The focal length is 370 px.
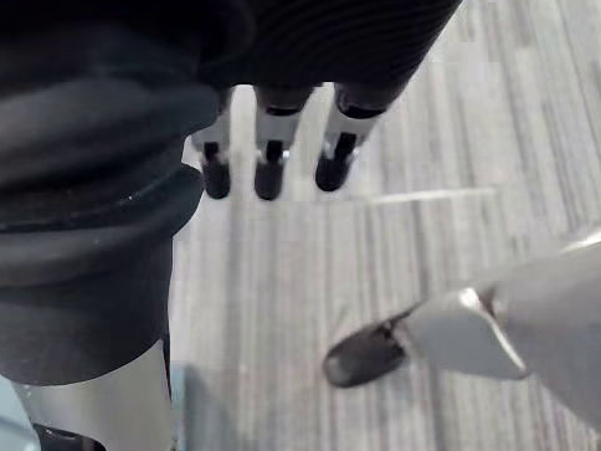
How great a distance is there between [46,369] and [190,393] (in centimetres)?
55.5

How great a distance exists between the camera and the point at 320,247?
2.021 ft

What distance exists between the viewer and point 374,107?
0.139 m

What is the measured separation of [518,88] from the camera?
73.5 centimetres

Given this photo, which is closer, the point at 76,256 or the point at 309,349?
the point at 76,256

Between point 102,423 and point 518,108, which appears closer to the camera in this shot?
point 102,423

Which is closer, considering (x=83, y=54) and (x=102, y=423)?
(x=83, y=54)

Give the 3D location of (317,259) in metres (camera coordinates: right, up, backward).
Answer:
(0.026, -0.054, -0.609)

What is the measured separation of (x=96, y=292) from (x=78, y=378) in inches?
0.90

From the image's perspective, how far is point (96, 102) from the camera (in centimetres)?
4.3

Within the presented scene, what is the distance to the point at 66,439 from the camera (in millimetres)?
71

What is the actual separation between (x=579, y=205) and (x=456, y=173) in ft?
0.668

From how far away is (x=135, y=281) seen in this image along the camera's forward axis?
0.062 m

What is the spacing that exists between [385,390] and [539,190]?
1.408 ft

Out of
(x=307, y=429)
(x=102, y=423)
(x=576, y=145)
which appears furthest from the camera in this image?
(x=576, y=145)

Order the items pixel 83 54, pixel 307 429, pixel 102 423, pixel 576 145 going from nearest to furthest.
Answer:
1. pixel 83 54
2. pixel 102 423
3. pixel 307 429
4. pixel 576 145

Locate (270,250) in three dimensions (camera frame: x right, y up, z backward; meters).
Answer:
(-0.051, -0.041, -0.622)

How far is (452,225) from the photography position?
2.111 ft

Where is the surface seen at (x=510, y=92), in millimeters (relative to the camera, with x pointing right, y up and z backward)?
(377, 240, -731)

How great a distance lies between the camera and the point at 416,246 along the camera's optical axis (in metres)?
0.618

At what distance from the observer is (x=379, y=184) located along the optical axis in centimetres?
65.3

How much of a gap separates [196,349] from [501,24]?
2.710ft

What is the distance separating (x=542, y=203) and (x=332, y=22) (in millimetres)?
720
